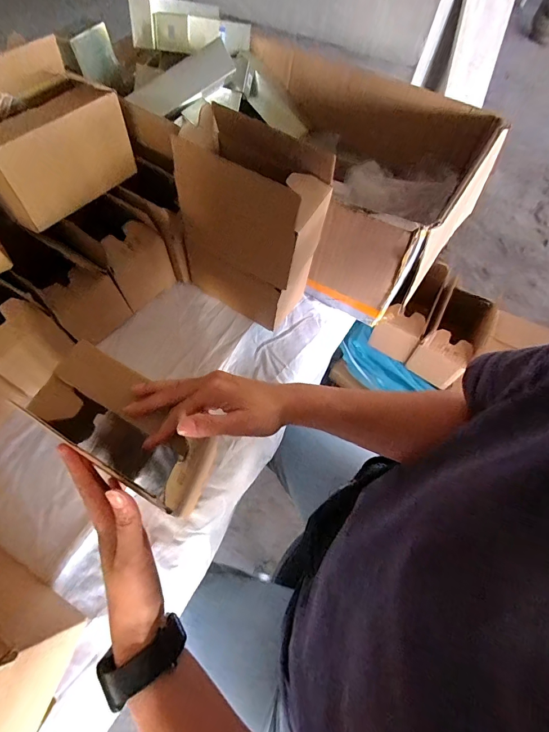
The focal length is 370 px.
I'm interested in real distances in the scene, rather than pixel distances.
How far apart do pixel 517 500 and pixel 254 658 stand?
0.452m

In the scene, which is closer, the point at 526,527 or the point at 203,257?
the point at 526,527

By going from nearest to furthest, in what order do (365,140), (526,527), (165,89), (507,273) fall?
(526,527), (165,89), (365,140), (507,273)

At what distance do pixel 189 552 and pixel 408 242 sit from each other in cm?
51.9

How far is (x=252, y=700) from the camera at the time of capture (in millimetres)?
482

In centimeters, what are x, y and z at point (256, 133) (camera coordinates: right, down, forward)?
(-2.3, -28.5, 41.6)

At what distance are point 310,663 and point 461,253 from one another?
1661 millimetres

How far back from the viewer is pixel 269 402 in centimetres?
35.2

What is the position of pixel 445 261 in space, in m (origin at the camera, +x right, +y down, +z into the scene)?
(0.720, -0.458, 1.579)

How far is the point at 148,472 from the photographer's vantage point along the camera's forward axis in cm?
49.8

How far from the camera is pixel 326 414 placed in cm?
37.0

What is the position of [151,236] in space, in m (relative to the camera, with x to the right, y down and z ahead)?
(-0.191, -0.201, 0.528)

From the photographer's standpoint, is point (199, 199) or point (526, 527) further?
point (199, 199)

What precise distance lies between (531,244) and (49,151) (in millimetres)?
1947

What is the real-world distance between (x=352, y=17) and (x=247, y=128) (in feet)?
1.924

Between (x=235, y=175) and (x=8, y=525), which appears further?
(x=8, y=525)

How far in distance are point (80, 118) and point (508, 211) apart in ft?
6.405

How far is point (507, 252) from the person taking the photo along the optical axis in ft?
5.379

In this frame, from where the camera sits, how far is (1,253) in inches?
15.65

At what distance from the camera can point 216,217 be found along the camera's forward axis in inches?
17.42

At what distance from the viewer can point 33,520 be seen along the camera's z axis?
0.465 m

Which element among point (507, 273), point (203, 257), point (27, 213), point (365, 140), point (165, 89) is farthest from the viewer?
point (507, 273)

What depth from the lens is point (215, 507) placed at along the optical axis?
0.507m
